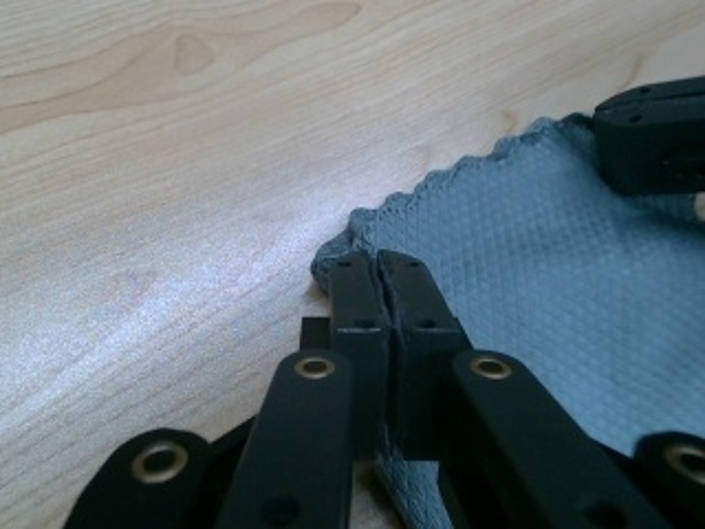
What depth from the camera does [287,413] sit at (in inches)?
2.40

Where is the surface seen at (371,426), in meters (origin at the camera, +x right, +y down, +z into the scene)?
(0.003, 0.025, 0.075)

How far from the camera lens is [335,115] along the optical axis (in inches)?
5.45

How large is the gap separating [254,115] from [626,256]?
10.2cm

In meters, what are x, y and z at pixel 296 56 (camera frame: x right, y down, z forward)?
(-0.017, -0.063, 0.144)

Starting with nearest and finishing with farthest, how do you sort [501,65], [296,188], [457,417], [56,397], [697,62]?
[457,417] < [56,397] < [296,188] < [501,65] < [697,62]

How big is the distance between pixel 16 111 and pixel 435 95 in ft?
0.384

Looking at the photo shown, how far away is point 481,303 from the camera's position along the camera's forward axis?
0.344 feet

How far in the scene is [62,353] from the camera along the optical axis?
0.099 metres

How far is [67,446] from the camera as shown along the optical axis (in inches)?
3.64

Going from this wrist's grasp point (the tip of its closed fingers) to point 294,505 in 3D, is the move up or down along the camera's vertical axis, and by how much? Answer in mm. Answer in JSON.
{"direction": "down", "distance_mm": 17}

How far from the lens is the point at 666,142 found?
0.353 ft

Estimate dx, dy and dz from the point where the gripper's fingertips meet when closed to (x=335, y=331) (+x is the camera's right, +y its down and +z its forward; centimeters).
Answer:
(-0.6, 0.3, -3.8)

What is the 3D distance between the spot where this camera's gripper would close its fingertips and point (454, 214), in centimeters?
2.9

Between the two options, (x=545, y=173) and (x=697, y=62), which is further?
(x=697, y=62)

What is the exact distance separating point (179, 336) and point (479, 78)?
121 mm

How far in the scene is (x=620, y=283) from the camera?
11.4 cm

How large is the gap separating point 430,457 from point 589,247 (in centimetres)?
7.0

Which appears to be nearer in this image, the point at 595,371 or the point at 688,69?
the point at 595,371

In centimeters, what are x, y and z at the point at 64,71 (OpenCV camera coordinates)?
(-7.9, -5.3, 12.6)

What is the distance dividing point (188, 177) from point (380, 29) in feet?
0.269

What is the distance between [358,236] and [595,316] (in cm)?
5.6

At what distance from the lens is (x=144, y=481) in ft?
0.177

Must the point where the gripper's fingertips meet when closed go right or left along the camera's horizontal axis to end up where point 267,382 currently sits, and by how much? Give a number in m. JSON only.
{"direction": "left", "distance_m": 0.022}

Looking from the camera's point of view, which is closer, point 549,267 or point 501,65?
point 549,267

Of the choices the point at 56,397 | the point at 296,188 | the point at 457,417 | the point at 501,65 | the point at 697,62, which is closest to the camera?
the point at 457,417

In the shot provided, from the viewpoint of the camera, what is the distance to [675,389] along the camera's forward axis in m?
0.104
